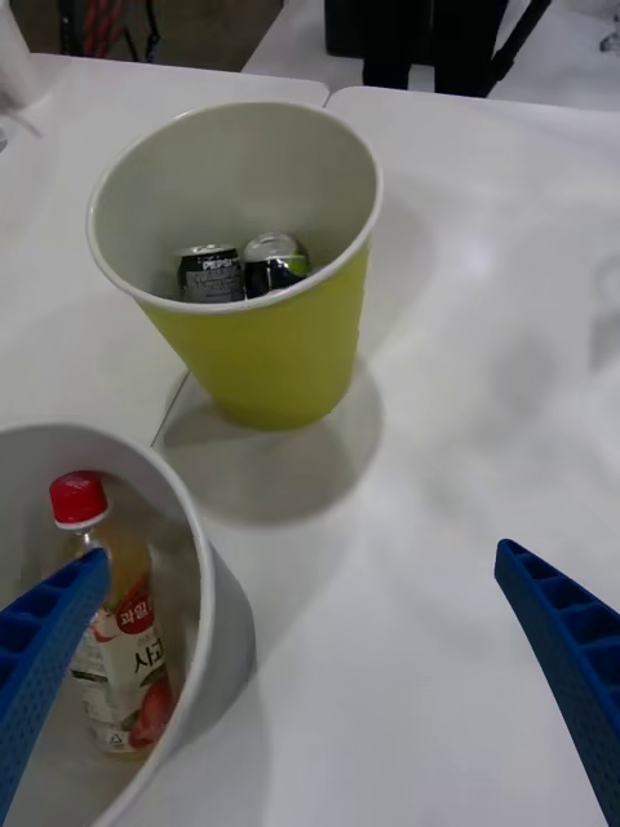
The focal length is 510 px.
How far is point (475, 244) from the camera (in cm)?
59.4
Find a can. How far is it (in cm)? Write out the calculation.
Location: (209, 274)
Endpoints: (177, 273), (242, 273)
Span in the image = 242 − 177 = 65 px
Actual span ≈ 5.7 cm
Distance = focal length × actual span / span in the image = 510 × 5.7 / 65 = 44.7 cm
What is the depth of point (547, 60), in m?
1.974
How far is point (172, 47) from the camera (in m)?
2.368
